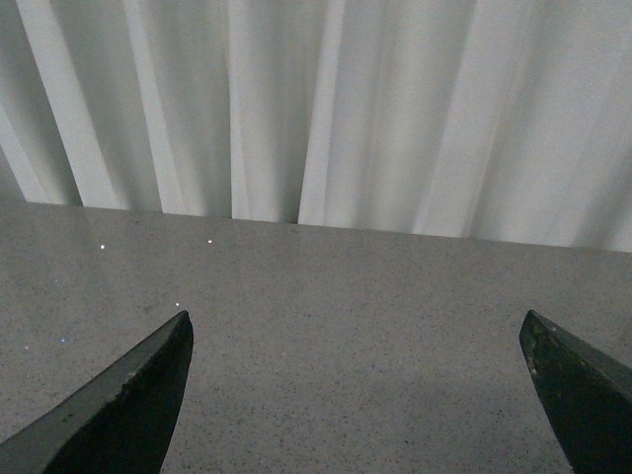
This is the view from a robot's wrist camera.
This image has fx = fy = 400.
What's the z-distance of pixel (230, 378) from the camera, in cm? around 41.0 centimetres
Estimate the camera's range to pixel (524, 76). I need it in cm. around 53.2 centimetres
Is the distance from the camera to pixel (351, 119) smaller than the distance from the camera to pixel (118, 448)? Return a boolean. false
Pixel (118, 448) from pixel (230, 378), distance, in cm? around 36.1 centimetres
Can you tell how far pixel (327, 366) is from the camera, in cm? around 42.7 centimetres
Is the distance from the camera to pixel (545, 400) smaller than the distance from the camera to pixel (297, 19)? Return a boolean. true
